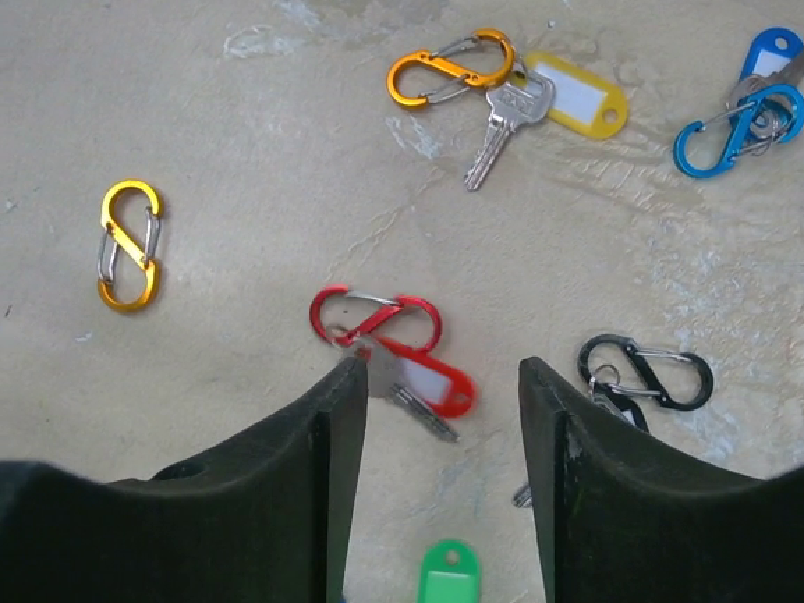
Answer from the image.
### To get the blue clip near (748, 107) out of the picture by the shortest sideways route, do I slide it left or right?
right

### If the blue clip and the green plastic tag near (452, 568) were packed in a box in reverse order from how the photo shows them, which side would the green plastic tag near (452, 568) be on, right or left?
right

